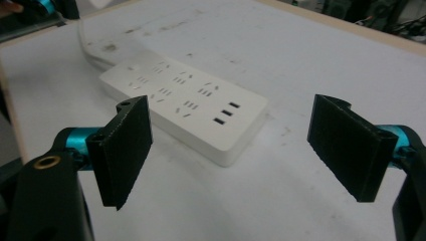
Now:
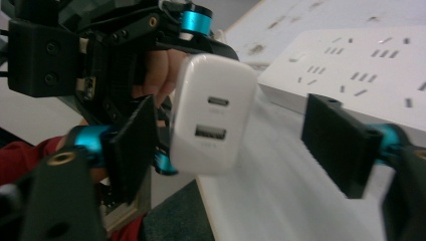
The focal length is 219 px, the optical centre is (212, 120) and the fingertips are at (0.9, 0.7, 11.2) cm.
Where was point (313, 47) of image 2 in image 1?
[147, 64]
